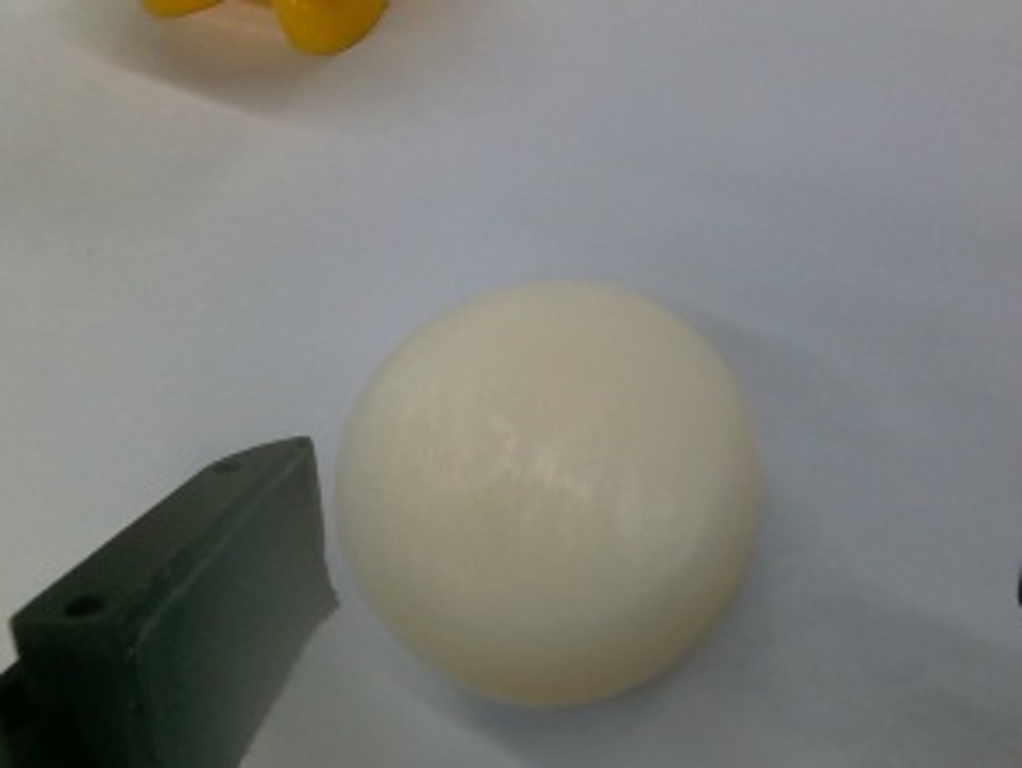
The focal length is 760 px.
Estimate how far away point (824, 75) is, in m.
0.187
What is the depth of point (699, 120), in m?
0.186
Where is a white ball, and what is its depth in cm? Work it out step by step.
Location: (549, 462)
Opposite edges: (549, 284), (549, 703)
Apparent size = 703 - 284 = 419 px
True size ≈ 6.5 cm
Depth = focal length * true size / apparent size = 760 * 6.5 / 419 = 11.8 cm
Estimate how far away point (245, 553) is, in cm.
7.6
